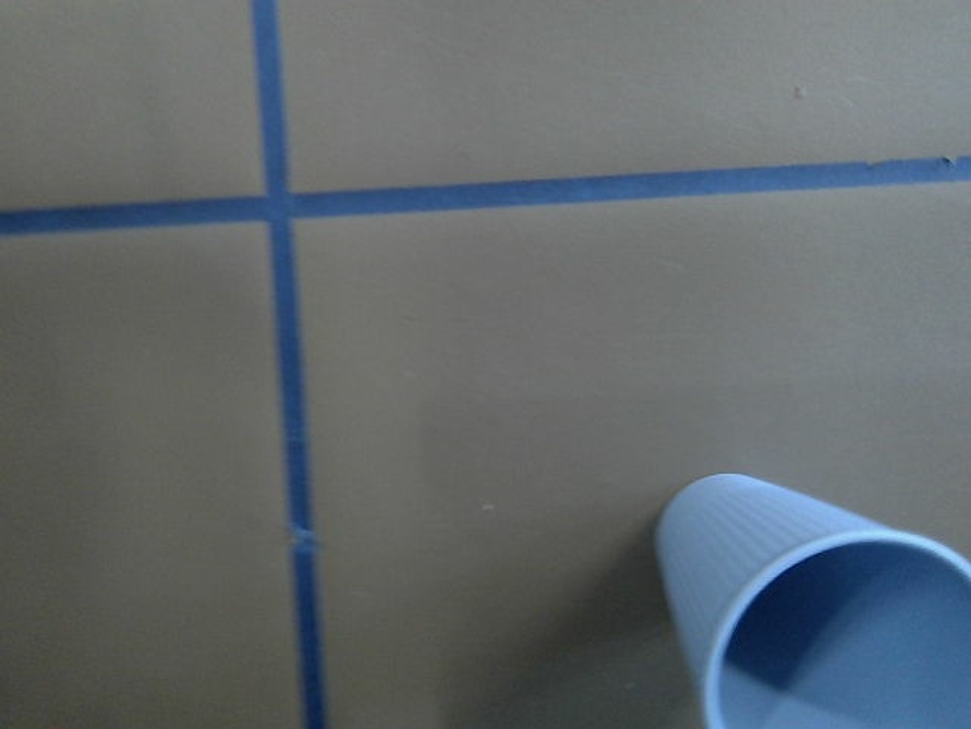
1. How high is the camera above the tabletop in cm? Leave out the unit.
27.6
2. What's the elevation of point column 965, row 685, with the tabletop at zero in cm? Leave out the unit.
9.5
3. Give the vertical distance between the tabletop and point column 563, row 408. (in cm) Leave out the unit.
0.0
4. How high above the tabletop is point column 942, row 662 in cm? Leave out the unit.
8.7
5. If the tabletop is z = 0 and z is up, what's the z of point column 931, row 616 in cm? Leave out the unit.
8.1
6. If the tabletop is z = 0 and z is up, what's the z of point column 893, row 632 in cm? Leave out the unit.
6.8
